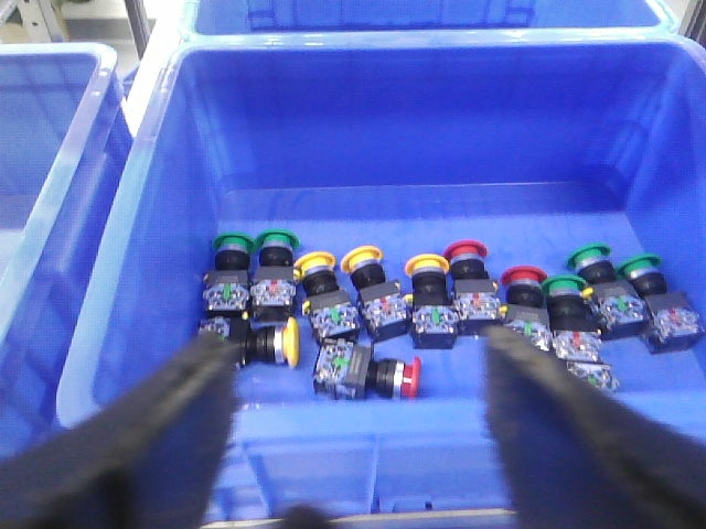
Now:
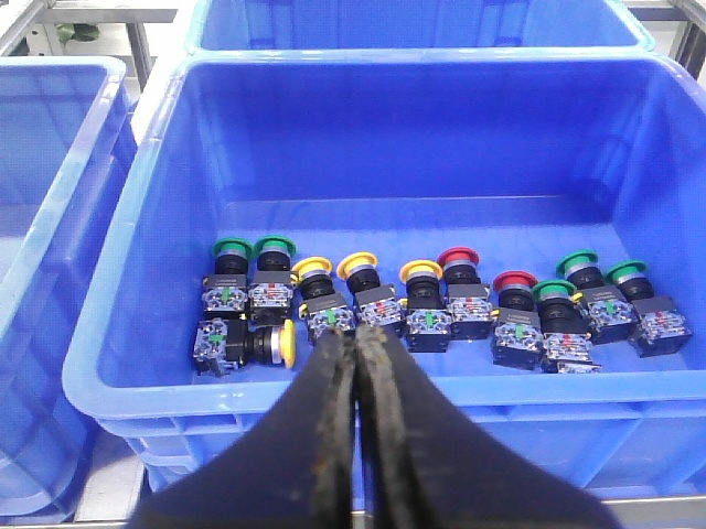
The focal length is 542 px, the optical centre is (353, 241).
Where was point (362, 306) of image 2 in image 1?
[366, 303]
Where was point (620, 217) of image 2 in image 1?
[634, 206]
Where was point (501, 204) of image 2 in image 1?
[510, 191]
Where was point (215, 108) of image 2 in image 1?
[213, 96]
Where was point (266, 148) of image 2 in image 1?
[266, 136]
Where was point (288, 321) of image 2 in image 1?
[291, 319]
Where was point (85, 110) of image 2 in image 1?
[76, 102]
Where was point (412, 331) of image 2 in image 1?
[417, 328]
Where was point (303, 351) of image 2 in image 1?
[307, 348]
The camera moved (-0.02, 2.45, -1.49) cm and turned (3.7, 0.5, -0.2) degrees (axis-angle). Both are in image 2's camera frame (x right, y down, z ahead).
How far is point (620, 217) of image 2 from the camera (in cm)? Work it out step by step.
Match in image 1: (634, 206)
Lens distortion: small
Corrected for the turn = (634, 206) rotated by (-3.7, -0.5, 0.2) degrees = (628, 242)
Disparity in y = 242 - 217 = 25 px
Pixels from centre = 242 - 241 = 1 px
Depth = (focal length * move down - pixels from centre * move ahead) / disparity = (542 * 2.45 - 1 * (-1.49)) / 25 = (1327.9 - (-1.49)) / 25 = 1329.39 / 25 = 53.2 cm
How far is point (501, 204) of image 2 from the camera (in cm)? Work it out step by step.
Match in image 1: (510, 191)
Lens distortion: small
Corrected for the turn = (510, 191) rotated by (-3.7, -0.5, 0.2) degrees = (504, 227)
Disparity in y = 227 - 204 = 23 px
Pixels from centre = 227 - 241 = -14 px
Depth = (focal length * move down - pixels from centre * move ahead) / disparity = (542 * 2.45 - (-14) * (-1.49)) / 23 = (1327.9 - 20.86) / 23 = 1307.04 / 23 = 56.8 cm
